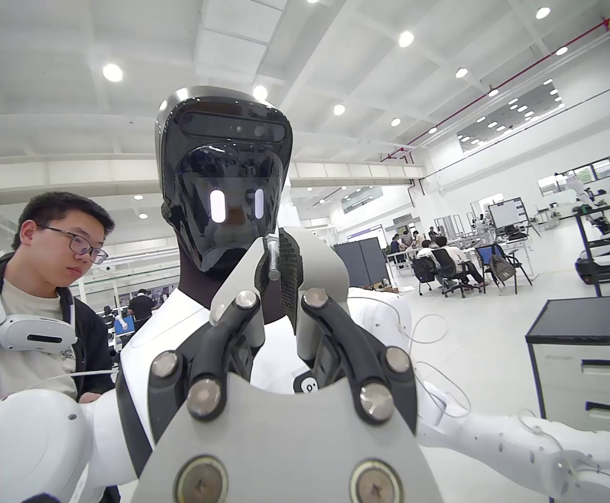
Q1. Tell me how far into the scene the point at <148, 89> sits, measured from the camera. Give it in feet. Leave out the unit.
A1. 10.7

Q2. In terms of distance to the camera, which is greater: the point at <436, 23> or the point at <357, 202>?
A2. point at <357, 202>

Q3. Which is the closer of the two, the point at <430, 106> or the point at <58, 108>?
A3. point at <58, 108>

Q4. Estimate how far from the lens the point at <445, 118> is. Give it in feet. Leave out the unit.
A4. 18.7

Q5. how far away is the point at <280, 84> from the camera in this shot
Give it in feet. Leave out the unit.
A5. 12.5

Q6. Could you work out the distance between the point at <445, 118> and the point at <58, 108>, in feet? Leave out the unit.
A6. 26.0

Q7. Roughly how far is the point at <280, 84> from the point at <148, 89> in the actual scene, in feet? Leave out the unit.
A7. 6.7

